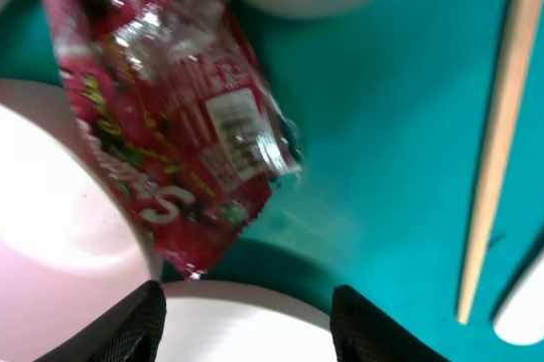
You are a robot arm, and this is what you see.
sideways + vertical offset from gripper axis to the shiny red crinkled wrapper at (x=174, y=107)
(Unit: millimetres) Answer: 23 left; 48 up
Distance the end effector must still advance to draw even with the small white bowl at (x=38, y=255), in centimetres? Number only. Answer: 6.0
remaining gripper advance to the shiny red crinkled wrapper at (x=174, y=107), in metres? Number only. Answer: 0.033
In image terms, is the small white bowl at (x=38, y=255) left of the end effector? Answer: yes
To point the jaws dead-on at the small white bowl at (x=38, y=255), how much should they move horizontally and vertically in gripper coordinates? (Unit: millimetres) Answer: 105 left; 33 down
